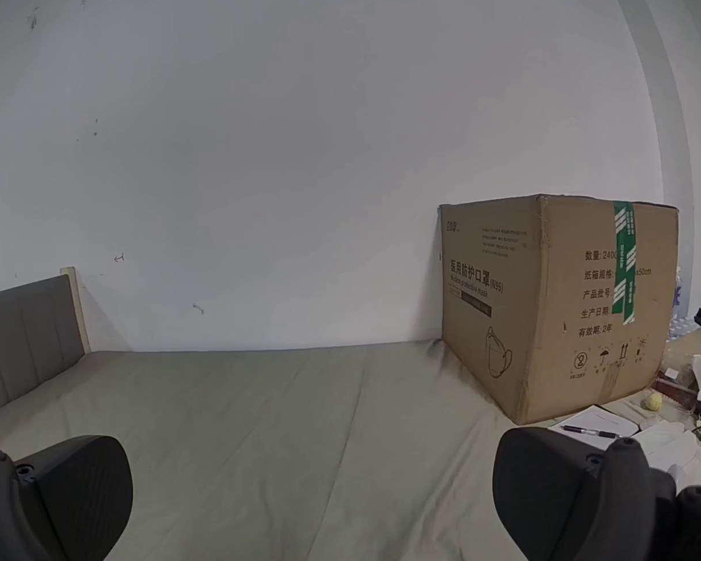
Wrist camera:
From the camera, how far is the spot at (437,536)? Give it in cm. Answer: 37.9 cm.
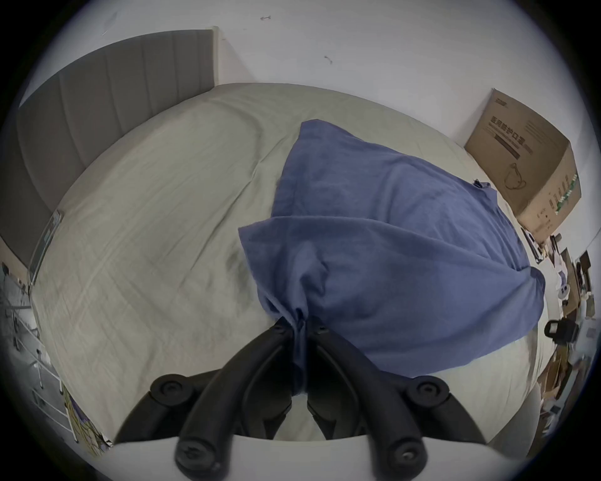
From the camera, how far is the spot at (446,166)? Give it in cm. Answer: 34.0 cm.
